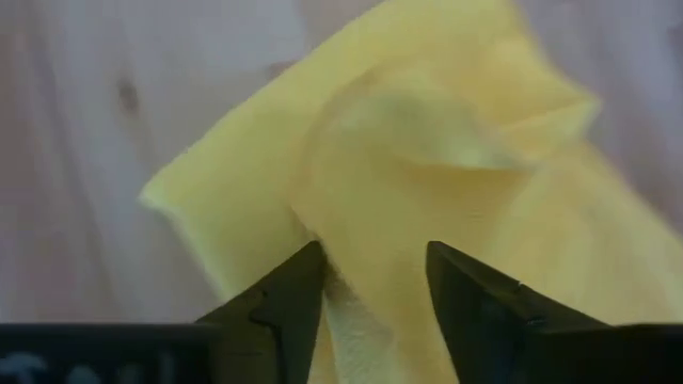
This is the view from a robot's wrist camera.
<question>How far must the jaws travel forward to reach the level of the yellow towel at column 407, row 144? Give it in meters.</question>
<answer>0.025 m forward.</answer>
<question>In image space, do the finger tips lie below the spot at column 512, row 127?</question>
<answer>Yes.</answer>
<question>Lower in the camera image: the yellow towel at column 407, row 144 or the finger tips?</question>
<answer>The finger tips are lower in the camera image.</answer>
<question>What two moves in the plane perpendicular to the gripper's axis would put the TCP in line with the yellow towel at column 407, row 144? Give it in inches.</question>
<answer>Aligning the claw with the yellow towel at column 407, row 144 in the tool frame takes 0.5 in right and 1.2 in up.</answer>
